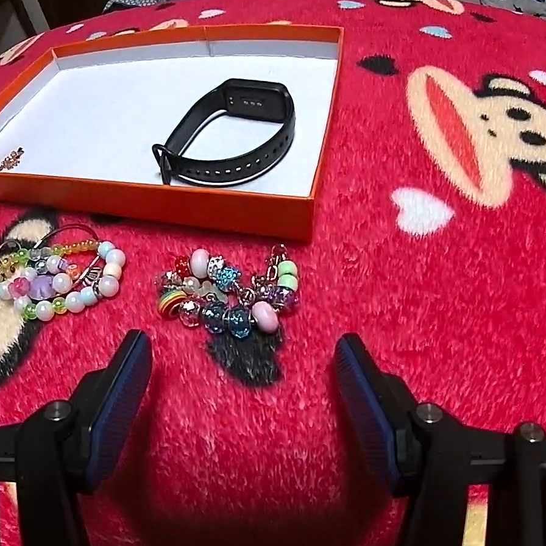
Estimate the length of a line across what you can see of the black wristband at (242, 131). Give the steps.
Real size ≈ 7.0 cm
Opposite edges: (172, 131), (294, 131)
Size in pixels = 294 - 172 = 122 px
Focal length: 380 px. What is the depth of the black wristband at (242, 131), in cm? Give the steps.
Distance from the camera = focal length · real size / size in pixels = 380 · 7.0 / 122 = 21.8 cm
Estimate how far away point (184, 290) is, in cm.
15.8
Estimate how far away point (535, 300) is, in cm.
12.6
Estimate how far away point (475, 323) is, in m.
0.13
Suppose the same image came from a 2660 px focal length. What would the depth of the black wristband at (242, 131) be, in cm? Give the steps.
Distance from the camera = focal length · real size / size in pixels = 2660 · 7.0 / 122 = 152.6 cm
